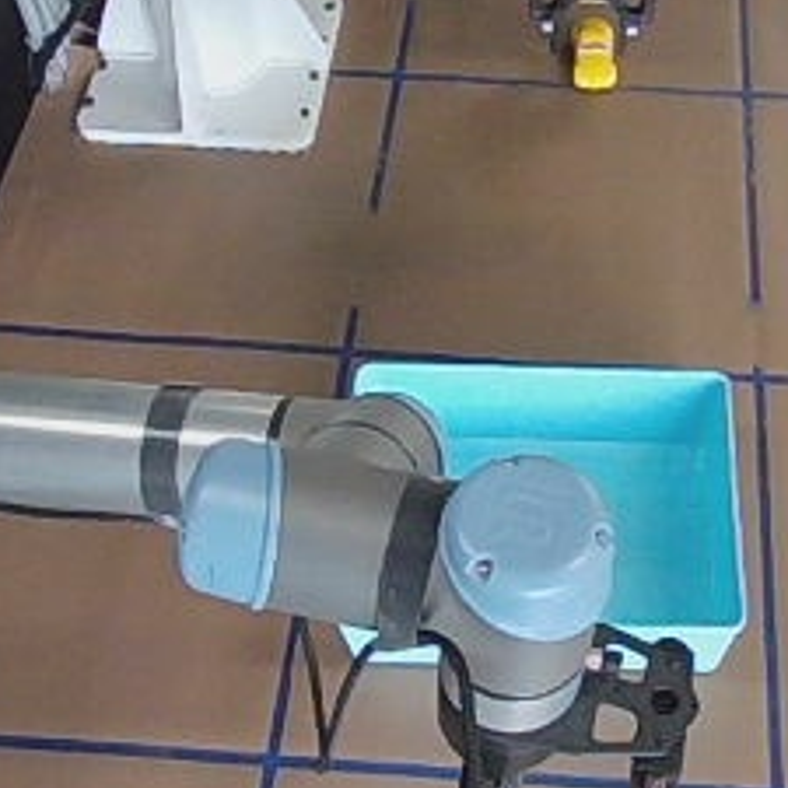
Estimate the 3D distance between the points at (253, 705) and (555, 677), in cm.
51.0
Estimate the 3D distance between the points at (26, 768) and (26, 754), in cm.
1.2
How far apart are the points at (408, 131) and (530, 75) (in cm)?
16.5
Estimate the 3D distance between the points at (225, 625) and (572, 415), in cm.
35.5
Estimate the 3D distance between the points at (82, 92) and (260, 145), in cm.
22.3
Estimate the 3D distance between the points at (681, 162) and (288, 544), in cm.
93.7
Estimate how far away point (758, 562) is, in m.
1.130
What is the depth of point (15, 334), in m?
1.264
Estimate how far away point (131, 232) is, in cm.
134.7
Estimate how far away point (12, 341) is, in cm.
126.1
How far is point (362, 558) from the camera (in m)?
0.566
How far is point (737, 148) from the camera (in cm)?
141.4
